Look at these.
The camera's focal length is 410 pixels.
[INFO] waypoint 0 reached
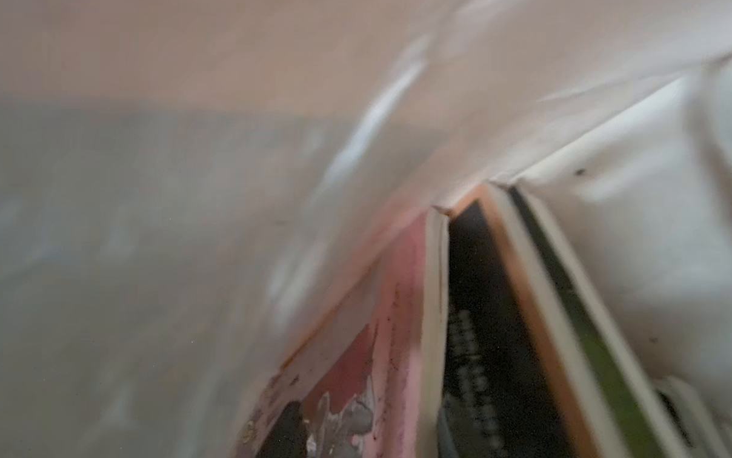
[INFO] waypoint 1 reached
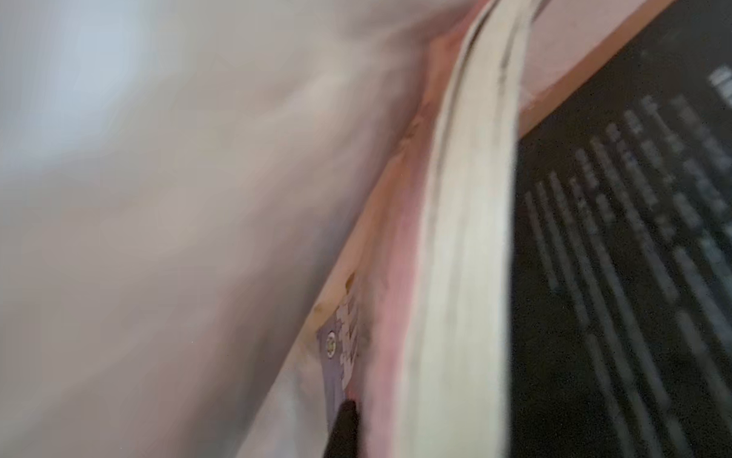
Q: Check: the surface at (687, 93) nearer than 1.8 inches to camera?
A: No.
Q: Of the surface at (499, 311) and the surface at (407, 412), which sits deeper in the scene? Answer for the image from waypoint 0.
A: surface at (499, 311)
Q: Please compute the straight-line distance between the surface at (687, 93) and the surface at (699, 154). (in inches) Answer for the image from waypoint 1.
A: 0.6
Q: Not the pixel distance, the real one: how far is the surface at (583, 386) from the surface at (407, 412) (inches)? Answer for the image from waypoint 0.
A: 1.9
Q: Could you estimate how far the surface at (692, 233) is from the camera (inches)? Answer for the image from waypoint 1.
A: 3.8
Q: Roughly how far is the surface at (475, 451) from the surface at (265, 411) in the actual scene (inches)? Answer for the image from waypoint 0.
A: 5.3
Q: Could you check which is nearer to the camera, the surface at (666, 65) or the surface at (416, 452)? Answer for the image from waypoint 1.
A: surface at (416, 452)
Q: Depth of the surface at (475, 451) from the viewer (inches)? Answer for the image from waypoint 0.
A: 3.1
